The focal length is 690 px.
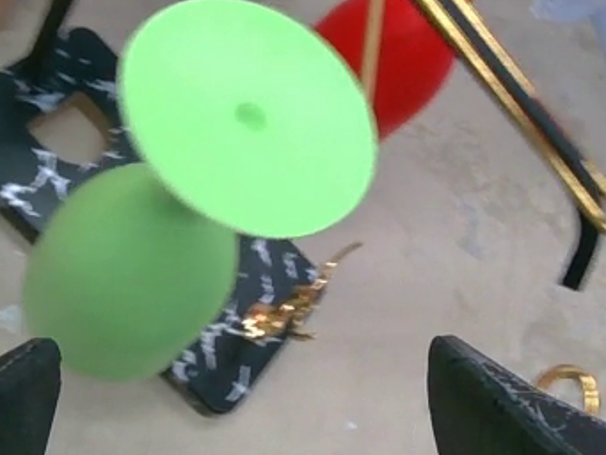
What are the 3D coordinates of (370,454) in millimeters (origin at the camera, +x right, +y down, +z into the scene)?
(50, 168, 512)

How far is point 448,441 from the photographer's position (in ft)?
0.434

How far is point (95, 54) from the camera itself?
48.1cm

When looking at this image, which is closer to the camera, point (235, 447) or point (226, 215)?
point (226, 215)

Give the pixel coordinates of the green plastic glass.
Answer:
(130, 269)

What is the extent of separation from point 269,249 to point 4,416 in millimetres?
390

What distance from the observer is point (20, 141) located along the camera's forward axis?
0.428 m

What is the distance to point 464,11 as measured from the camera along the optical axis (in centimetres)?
26.8

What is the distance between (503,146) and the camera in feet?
2.435

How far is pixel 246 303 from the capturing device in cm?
47.7

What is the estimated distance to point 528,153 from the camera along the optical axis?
765 mm

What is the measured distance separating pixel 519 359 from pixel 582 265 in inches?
14.49

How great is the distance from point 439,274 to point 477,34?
374 mm

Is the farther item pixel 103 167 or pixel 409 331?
pixel 409 331

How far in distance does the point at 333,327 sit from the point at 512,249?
24.6 cm

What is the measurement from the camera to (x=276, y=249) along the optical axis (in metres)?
0.507

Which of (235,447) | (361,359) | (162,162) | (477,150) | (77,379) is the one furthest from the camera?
(477,150)

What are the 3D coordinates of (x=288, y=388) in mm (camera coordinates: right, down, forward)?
(-11, 115, 493)
